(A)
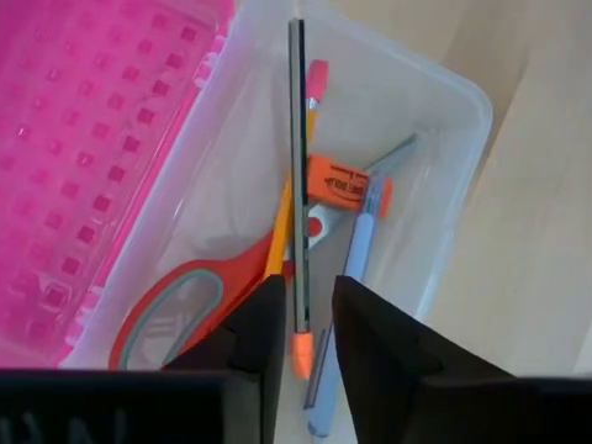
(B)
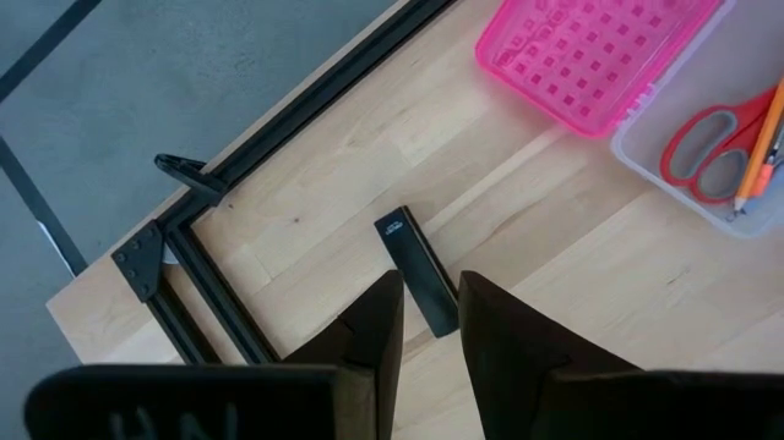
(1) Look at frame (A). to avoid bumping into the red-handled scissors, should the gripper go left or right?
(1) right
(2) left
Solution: (1) right
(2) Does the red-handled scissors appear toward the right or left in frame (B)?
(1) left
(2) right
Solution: (2) right
